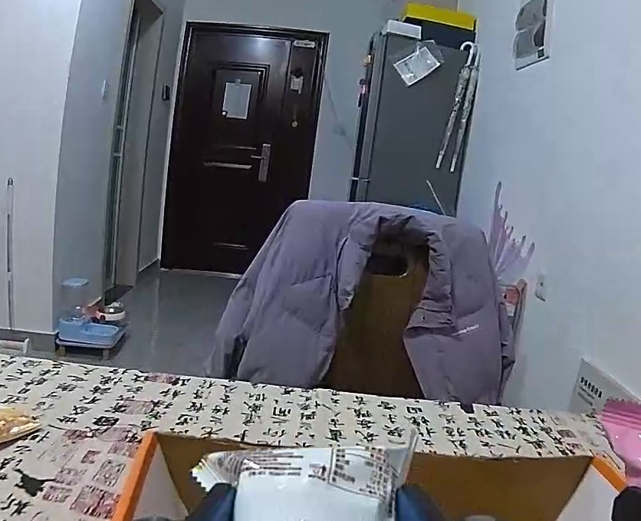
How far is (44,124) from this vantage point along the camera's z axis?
2.43m

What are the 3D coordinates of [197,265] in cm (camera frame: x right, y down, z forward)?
(-103.4, 3.1, 477.4)

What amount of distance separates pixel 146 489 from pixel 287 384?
2.861ft

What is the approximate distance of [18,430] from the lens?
429 millimetres

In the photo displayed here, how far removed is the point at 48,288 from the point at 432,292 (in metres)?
2.08

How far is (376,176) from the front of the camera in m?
3.07

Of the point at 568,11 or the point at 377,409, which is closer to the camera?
the point at 377,409

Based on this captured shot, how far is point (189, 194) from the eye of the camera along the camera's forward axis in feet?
15.38

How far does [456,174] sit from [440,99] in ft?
1.38

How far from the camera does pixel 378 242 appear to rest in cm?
120.5

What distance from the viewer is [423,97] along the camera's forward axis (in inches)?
117.46

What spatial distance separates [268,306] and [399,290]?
10.72 inches

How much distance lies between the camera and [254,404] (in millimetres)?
576

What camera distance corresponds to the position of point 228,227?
474.9cm

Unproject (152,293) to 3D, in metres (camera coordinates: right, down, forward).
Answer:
(-1.170, 0.209, 3.881)

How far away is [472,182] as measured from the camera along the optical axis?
9.299 ft

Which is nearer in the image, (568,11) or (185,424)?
(185,424)

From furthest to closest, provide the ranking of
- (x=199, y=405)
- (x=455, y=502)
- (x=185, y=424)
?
(x=199, y=405), (x=185, y=424), (x=455, y=502)

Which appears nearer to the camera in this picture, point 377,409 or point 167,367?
point 377,409

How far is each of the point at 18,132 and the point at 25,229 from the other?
1.547 feet

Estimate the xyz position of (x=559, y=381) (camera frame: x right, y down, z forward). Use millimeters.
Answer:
(750, 359, 1658)

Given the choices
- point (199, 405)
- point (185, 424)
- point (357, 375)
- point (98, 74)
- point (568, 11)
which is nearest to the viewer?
point (185, 424)

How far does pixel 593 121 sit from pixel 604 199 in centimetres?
28.0
